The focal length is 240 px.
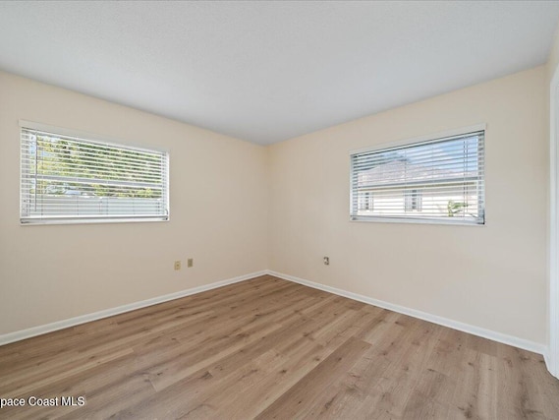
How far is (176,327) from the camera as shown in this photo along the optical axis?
2.37 metres

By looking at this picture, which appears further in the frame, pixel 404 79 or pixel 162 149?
pixel 162 149

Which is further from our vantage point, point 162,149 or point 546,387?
point 162,149

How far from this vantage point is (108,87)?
226cm

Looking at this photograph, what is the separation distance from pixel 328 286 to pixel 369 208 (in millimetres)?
1278

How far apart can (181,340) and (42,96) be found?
264cm

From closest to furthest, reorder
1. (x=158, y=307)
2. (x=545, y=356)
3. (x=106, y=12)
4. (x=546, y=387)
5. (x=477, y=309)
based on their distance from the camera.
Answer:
(x=106, y=12)
(x=546, y=387)
(x=545, y=356)
(x=477, y=309)
(x=158, y=307)

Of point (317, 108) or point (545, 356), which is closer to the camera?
point (545, 356)

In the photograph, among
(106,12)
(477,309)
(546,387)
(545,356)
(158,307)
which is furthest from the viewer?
(158,307)

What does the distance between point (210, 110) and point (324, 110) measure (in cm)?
138

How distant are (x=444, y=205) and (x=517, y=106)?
1.00 metres

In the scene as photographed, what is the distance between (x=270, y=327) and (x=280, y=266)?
71.4 inches

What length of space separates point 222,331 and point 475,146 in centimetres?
304

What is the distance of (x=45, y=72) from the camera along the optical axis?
200 cm

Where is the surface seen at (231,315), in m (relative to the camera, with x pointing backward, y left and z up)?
(-2.66, 0.55, -1.18)

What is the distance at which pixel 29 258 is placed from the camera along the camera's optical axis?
2087mm

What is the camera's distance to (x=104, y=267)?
253 cm

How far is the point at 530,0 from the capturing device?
1484 mm

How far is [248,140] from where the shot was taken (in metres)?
4.06

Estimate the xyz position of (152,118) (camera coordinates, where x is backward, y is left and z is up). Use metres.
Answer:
(-2.93, 1.61, 1.15)

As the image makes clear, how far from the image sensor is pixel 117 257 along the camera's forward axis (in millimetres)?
2621

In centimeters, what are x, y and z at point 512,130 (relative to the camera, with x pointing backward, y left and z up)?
(-224, -204, 70)

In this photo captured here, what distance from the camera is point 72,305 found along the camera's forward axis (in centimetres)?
231
